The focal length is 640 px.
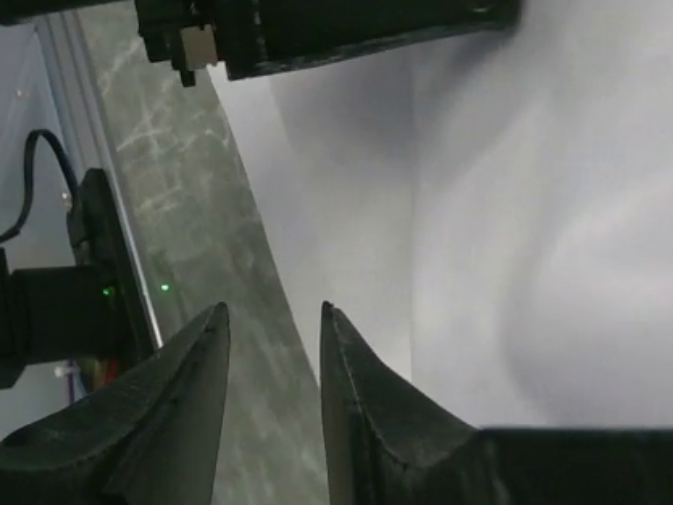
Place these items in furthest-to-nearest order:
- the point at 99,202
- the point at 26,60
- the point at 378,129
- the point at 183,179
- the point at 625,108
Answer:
the point at 26,60 → the point at 99,202 → the point at 183,179 → the point at 378,129 → the point at 625,108

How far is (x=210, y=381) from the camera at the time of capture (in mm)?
115

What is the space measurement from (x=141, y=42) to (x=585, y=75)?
0.305 meters

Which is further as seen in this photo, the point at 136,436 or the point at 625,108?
the point at 625,108

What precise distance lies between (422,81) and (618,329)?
0.348 feet

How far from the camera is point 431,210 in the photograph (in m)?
0.226

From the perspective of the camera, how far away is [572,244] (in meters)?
0.187

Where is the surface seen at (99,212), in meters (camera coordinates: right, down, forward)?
(-0.167, -0.028, 0.436)

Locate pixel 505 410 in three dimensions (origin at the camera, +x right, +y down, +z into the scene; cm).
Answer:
(5.4, 5.0, 20.7)

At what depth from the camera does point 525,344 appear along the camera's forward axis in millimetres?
201

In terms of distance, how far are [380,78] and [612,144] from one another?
9.5 centimetres

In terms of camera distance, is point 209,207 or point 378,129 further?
point 209,207

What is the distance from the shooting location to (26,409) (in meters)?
0.611

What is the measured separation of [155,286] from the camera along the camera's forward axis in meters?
0.397

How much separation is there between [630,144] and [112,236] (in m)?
0.341

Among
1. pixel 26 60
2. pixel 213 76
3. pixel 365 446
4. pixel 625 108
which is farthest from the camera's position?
pixel 26 60

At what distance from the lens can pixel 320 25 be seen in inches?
6.38

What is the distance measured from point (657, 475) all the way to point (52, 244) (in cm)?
57.5

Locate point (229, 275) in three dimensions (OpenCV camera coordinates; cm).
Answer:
(-5.6, 1.2, 32.9)

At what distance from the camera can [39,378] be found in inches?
22.48

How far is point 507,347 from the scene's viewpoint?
8.09 inches

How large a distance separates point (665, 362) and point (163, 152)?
11.81 inches

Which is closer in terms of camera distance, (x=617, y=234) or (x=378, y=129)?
(x=617, y=234)
